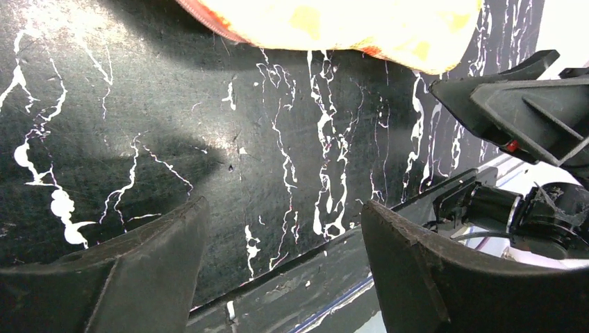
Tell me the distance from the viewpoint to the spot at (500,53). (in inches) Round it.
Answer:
17 inches.
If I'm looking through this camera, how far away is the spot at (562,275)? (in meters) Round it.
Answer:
0.04 meters.
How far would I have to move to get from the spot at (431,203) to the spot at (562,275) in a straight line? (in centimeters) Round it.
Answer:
37 centimeters.
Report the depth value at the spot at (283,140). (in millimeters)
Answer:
211 millimeters.
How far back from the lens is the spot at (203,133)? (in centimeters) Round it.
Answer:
17 centimeters.
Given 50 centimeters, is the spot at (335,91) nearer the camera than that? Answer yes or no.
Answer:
Yes.
